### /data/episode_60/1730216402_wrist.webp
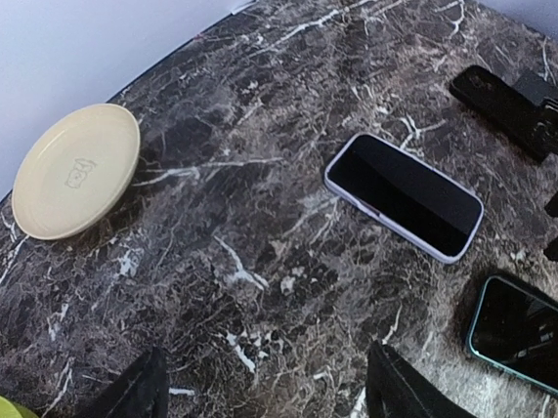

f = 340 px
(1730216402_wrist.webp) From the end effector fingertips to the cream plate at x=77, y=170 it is 38 centimetres.
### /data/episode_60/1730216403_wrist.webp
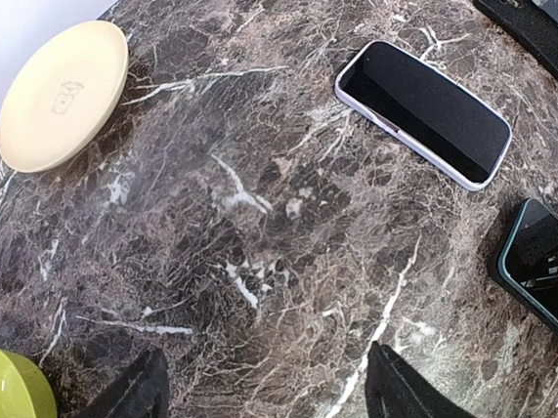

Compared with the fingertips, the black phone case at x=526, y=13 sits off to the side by 30 centimetres to the right.
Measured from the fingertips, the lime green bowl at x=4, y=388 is 33 centimetres away.
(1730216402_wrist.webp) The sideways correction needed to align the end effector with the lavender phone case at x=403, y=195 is 13 centimetres to the right.
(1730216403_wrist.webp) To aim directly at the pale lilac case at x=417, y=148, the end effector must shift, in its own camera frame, up.
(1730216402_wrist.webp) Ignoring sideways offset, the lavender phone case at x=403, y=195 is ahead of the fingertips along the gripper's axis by 20 centimetres.
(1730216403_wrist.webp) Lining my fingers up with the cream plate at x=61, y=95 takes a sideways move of 24 centimetres to the left.
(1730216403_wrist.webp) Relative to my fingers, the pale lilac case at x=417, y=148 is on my right.
